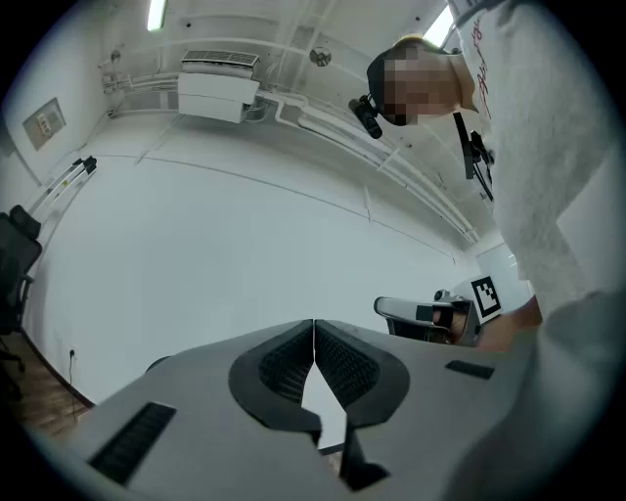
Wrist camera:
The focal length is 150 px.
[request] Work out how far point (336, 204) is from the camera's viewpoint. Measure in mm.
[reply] It's 1548 mm away.
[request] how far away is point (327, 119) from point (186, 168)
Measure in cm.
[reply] I get 145.5 cm.
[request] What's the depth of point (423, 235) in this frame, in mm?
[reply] Approximately 2240 mm.
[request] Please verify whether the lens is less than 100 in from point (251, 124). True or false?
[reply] True
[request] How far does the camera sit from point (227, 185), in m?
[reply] Estimated at 1.097 m.
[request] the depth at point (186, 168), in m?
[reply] 0.984 m.
